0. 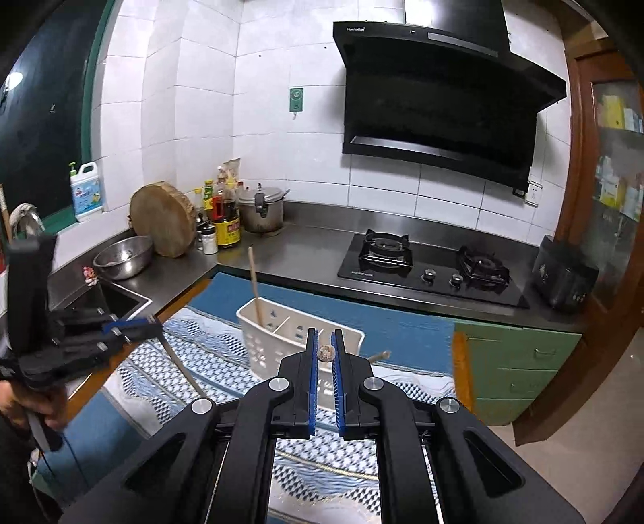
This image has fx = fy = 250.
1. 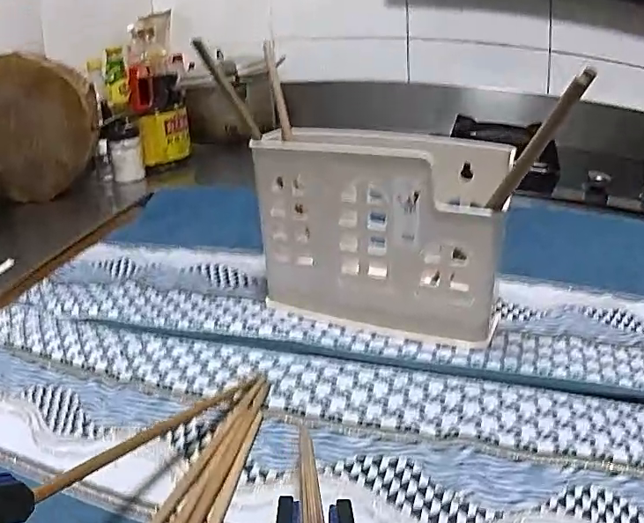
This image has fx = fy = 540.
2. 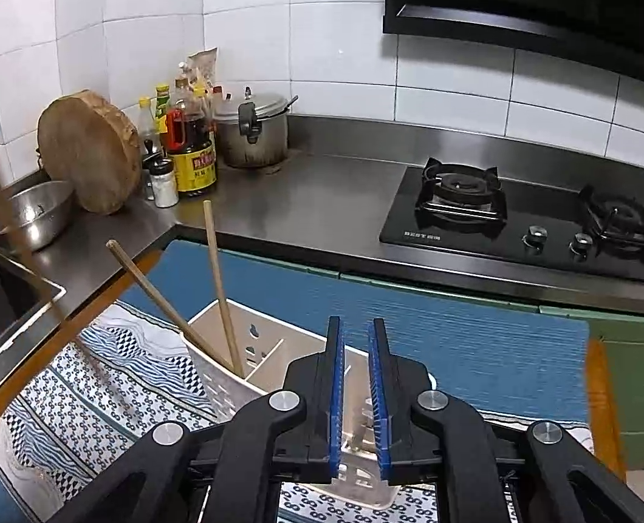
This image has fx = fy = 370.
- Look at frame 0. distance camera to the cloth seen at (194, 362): 438 mm
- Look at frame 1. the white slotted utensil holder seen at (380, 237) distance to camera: 391 mm
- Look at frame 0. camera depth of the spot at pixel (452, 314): 706 mm
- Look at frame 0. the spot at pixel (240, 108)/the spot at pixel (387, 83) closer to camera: The spot at pixel (387, 83)
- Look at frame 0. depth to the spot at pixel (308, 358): 99 mm
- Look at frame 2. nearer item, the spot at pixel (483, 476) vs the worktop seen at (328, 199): The spot at pixel (483, 476)
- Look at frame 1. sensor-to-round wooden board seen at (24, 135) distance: 897 mm
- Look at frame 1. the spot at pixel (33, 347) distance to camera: 422 mm
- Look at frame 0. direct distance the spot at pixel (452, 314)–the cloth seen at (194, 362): 734 mm
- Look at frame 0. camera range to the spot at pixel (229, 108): 1041 mm
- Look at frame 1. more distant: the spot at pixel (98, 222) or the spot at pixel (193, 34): The spot at pixel (193, 34)
